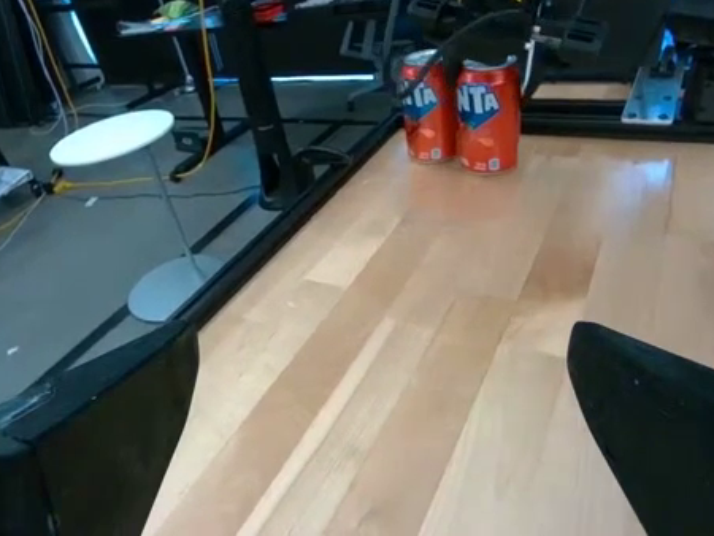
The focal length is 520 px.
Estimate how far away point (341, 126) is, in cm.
344.4
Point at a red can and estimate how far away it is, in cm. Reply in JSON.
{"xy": [486, 83], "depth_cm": 52.5}
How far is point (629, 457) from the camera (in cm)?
8.6
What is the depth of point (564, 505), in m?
0.276
